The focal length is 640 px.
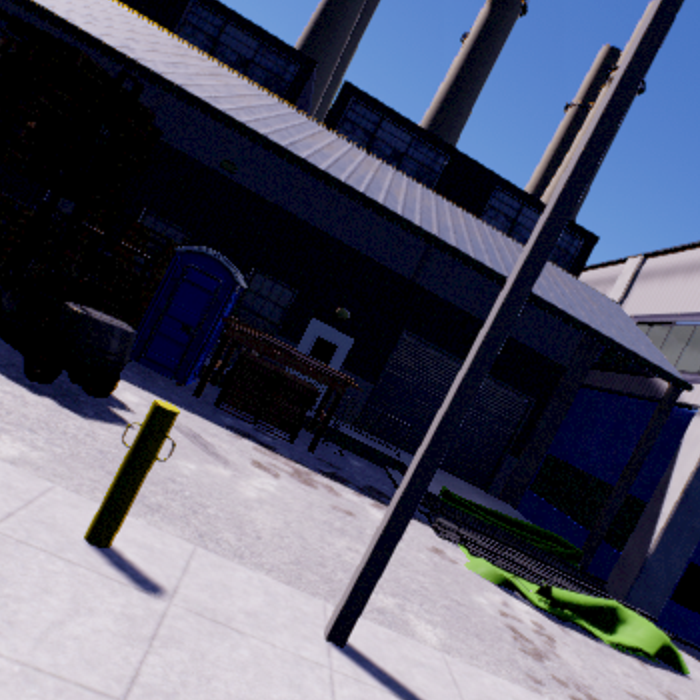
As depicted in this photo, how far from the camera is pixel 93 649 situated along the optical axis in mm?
3707

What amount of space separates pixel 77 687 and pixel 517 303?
3.98m

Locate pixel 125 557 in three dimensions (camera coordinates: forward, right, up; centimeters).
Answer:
(501, -172, -161)

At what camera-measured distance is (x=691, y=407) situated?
14.8 metres

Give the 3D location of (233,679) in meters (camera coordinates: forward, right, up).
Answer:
(4.03, -0.74, -2.11)

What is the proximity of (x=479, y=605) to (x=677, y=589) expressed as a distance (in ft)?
25.6

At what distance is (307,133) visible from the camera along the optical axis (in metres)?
17.5

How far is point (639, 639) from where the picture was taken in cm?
1059

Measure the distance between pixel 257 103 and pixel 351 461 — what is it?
31.4ft

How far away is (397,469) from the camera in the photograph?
17670mm

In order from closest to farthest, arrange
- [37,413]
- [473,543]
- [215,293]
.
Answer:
[37,413] → [473,543] → [215,293]

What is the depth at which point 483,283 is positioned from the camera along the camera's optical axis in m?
20.8

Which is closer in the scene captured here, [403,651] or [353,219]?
[403,651]

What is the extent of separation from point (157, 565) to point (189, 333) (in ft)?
32.3

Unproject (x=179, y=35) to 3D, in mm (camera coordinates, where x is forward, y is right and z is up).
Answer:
(22954, -5573, 10423)

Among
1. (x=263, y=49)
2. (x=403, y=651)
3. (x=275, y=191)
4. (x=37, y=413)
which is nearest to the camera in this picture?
(x=403, y=651)

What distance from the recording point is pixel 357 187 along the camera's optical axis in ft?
48.0

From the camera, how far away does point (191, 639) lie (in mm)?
4272

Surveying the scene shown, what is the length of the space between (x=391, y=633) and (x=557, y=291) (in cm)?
1262

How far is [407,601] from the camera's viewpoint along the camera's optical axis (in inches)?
298

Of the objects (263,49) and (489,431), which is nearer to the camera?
(489,431)

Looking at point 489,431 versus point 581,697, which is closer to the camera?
point 581,697

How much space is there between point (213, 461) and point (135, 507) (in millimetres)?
3158
